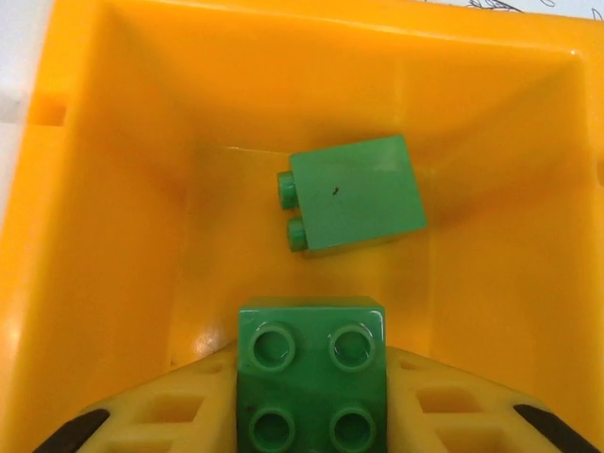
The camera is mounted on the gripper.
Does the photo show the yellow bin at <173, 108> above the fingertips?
Yes.

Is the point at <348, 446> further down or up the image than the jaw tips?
The point at <348, 446> is further down in the image.

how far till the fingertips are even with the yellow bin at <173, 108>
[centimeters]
I'd say 5 cm.

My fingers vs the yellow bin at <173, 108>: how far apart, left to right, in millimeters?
From here, 43 mm left.

